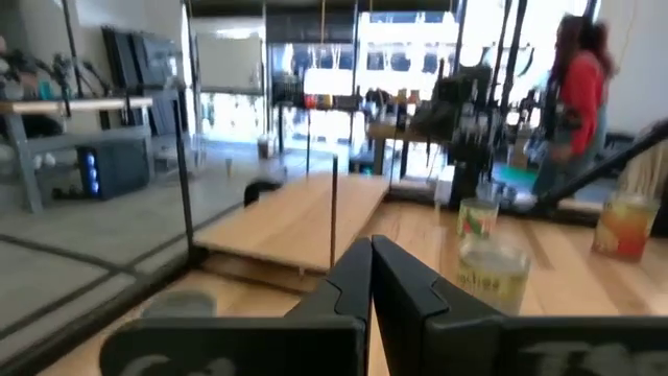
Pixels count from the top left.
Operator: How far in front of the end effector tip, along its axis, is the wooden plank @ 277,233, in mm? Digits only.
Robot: 334
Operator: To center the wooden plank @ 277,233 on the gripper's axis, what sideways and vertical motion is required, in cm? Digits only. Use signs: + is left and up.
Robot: (9.7, -16.4)
